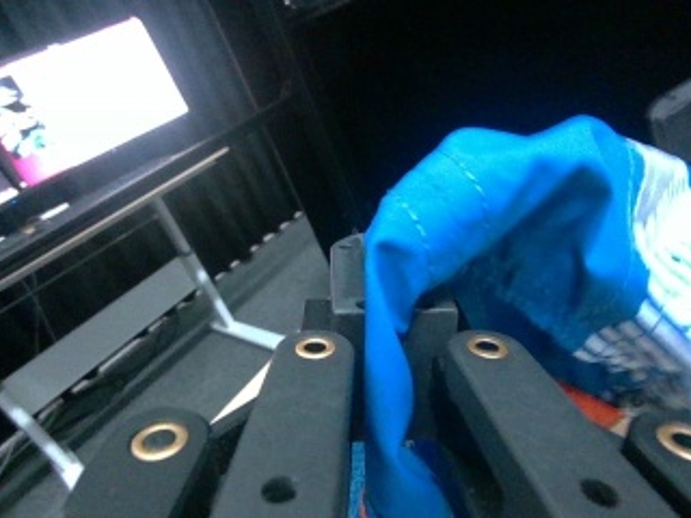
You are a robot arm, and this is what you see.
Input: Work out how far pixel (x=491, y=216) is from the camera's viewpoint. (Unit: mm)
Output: It's about 89 mm away.
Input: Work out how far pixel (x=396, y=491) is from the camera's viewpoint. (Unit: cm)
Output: Pixel (x=396, y=491) sits about 7.7 cm away.
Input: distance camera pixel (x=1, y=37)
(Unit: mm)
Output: It's about 1615 mm away.
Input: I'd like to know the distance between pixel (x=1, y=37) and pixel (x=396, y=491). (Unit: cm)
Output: About 213.6 cm.
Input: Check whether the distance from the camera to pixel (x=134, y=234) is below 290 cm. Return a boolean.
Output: true
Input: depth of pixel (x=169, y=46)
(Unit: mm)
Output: Around 2252 mm.
